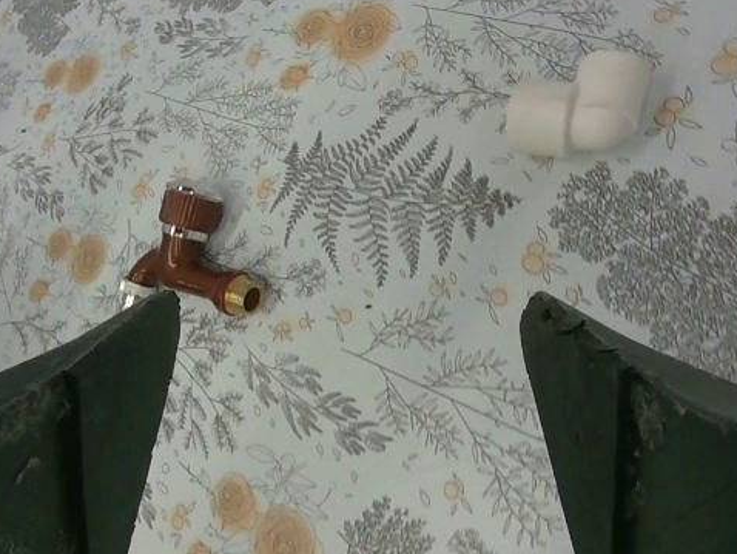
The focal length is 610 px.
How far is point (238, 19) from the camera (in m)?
0.458
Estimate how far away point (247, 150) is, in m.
0.415
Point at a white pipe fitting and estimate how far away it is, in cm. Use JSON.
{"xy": [555, 118], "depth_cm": 28.3}
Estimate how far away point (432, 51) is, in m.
0.368
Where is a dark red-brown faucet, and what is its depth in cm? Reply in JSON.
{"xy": [176, 264], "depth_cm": 38.0}
